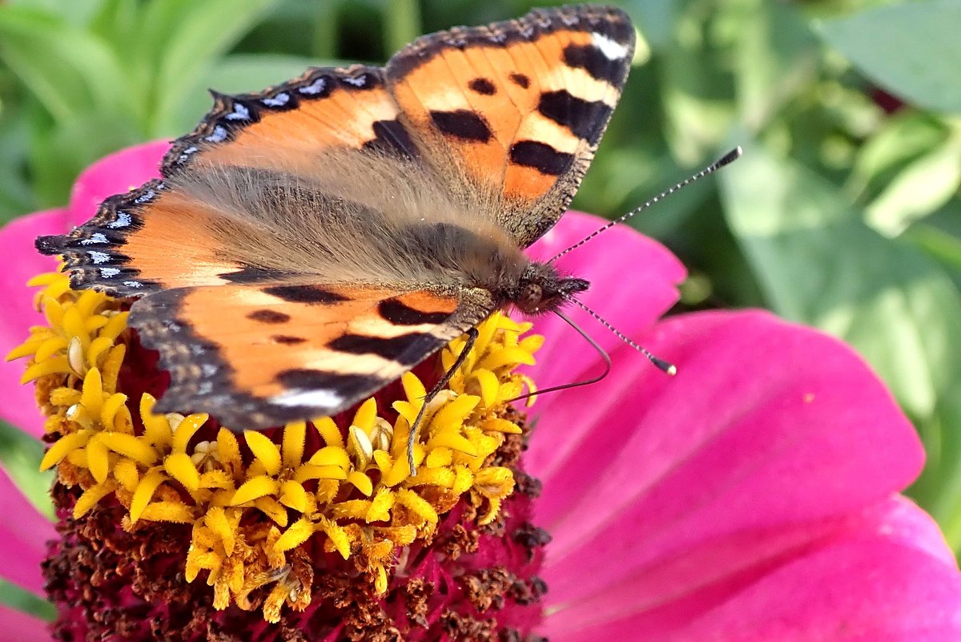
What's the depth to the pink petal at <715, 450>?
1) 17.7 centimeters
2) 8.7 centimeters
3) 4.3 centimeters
2)
